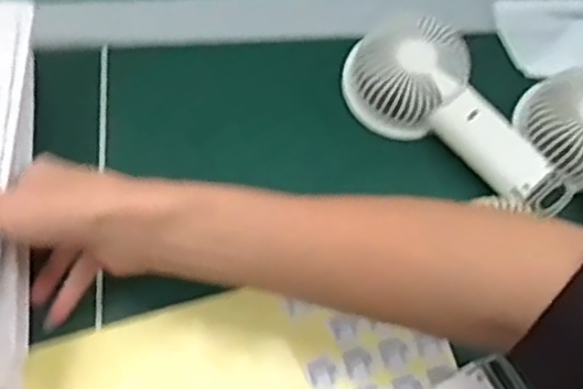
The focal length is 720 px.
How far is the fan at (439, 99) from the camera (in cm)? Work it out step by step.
Edge pixels: (342, 68), (572, 190)
Physical size ≈ 19.1 cm
Size in the image = √((572 - 342)² + (190 - 68)²) = 260 px
Distance = focal length · physical size / size in the image = 720 · 19.1 / 260 = 52.9 cm
